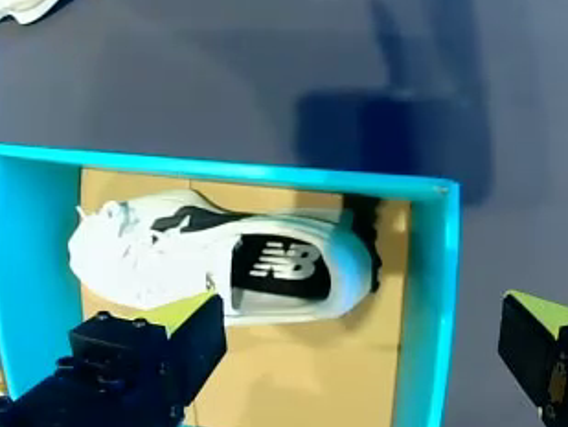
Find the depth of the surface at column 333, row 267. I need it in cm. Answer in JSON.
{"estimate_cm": 24.0}
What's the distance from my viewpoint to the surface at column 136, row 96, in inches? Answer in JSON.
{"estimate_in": 15.4}
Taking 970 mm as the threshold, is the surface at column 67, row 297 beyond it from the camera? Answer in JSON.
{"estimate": false}
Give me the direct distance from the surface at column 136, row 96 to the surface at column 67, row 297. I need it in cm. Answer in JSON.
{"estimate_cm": 23.8}
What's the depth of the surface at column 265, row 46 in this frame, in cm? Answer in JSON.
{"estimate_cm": 36.4}
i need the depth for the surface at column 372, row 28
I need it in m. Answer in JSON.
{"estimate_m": 0.343}
